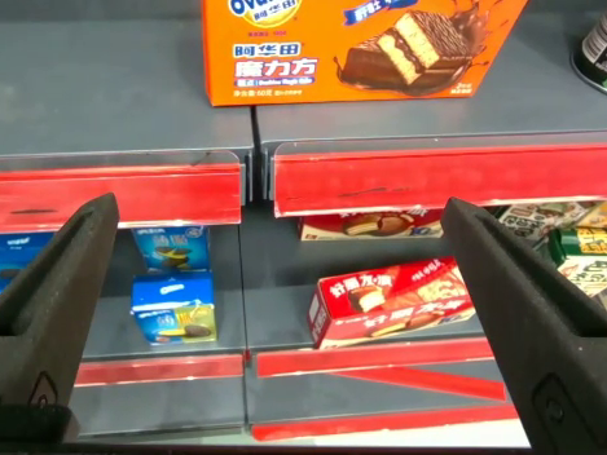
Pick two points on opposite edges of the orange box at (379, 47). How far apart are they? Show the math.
True size: about 17.7 cm
Opposite edges: (205, 47), (500, 47)
Size in pixels = 500 - 205 = 295 px
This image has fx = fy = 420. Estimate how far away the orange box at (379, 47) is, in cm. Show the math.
Depth = focal length * true size / size in pixels = 420 * 17.7 / 295 = 25.2 cm
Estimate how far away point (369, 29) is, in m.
0.240
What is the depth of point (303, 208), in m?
0.278
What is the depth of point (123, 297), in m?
0.631
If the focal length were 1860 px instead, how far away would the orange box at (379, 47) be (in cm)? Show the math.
Depth = focal length * true size / size in pixels = 1860 * 17.7 / 295 = 111.6 cm
